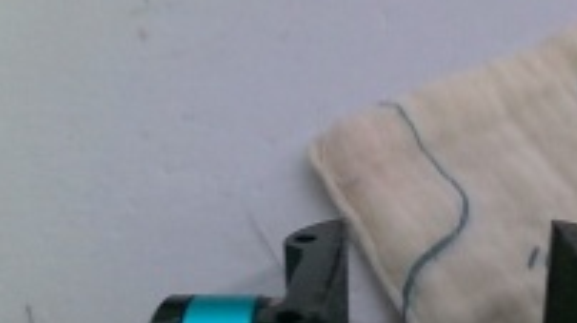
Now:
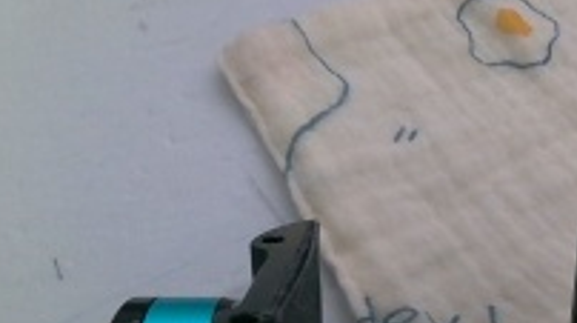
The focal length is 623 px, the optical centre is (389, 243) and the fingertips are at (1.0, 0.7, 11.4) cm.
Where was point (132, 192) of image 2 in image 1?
[120, 232]
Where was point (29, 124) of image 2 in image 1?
[11, 145]
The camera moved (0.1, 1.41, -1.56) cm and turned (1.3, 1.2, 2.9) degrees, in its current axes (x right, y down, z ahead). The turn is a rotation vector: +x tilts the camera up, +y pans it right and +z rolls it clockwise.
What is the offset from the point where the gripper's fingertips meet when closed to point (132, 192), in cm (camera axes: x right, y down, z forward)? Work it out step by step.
In image 1: (120, 232)
Lens distortion: small
With the camera's turn undone = (120, 232) rotated by (-1.3, -1.2, -2.9) degrees = (104, 260)
Shift in y = 260 − 192 = 68 px
Pixels from centre = 260 − 243 = 17 px
Depth = (focal length × move down − pixels from centre × move ahead) ÷ shift = (623 × 1.41 − 17 × (-1.56)) ÷ 68 = (878.43 − (-26.52)) ÷ 68 = 904.95 ÷ 68 = 13.3 cm
Right of the camera = (x − centre x) × depth ÷ focal length = (132 − 389) × 13.3 ÷ 623 = -5.5 cm
Down from the camera = (y − centre y) × depth ÷ focal length = (192 − 243) × 13.3 ÷ 623 = -1.1 cm
From the fingertips = (right, down, depth) − fingertips = (-5.5, -1.1, 13.3) − (1.0, 0.7, 11.4) = (-6.5, -1.8, 1.9) cm
Between the fingers? no
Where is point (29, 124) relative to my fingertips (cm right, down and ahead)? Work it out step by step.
In image 1: (11, 145)
Lens distortion: small
With the camera's turn undone = (11, 145) rotated by (-1.3, -1.2, -2.9) degrees = (-10, 178)
Shift in y = 178 − 124 = 54 px
Pixels from centre = 178 − 243 = -65 px
Depth = (focal length × move down − pixels from centre × move ahead) ÷ shift = (623 × 1.41 − (-65) × (-1.56)) ÷ 54 = (878.43 − 101.4) ÷ 54 = 777.03 ÷ 54 = 14.4 cm
Right of the camera = (x − centre x) × depth ÷ focal length = (29 − 389) × 14.4 ÷ 623 = -8.3 cm
Down from the camera = (y − centre y) × depth ÷ focal length = (124 − 243) × 14.4 ÷ 623 = -2.8 cm
From the fingertips = (right, down, depth) − fingertips = (-8.3, -2.8, 14.4) − (1.0, 0.7, 11.4) = (-9.3, -3.5, 3.0) cm
Between the fingers? no
